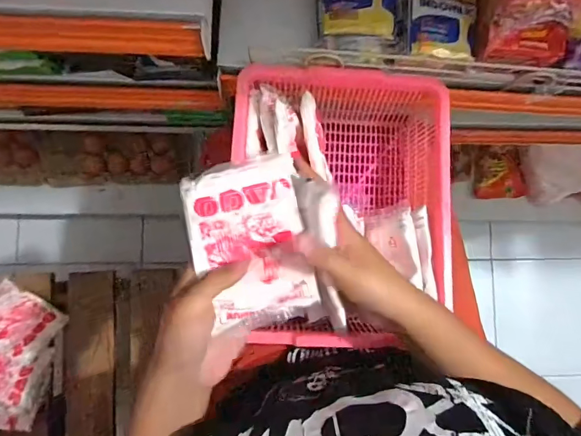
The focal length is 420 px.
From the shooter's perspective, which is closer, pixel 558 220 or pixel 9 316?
pixel 9 316

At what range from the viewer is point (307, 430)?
28.4cm

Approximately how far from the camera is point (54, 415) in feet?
2.18

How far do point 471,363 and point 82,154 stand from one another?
93.2 cm

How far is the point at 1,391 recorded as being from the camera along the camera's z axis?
61.2 centimetres

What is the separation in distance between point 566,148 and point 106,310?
96.3cm

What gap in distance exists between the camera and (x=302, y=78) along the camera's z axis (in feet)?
1.54

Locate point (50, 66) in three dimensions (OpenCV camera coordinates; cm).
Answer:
(-28.0, -17.7, 51.2)

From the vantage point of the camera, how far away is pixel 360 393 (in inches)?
12.64

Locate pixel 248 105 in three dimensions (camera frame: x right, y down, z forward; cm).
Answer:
(-4.5, -12.2, 46.6)

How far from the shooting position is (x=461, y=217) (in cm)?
105.4

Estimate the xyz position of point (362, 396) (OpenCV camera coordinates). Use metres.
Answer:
(0.054, 0.133, 0.314)

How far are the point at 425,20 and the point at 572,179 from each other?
698 millimetres

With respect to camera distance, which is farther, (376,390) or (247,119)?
(247,119)

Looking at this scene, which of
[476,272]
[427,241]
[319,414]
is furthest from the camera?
[476,272]

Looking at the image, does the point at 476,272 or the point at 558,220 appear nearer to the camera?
the point at 558,220

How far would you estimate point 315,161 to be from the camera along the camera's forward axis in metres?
0.46

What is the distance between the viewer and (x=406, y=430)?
0.27 metres

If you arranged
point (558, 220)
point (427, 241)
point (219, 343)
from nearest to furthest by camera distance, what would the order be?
point (219, 343) → point (427, 241) → point (558, 220)

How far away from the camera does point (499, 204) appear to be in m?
1.00

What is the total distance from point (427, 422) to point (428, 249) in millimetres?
210

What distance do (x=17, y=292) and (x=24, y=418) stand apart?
0.18 m

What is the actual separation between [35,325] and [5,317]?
0.04 metres
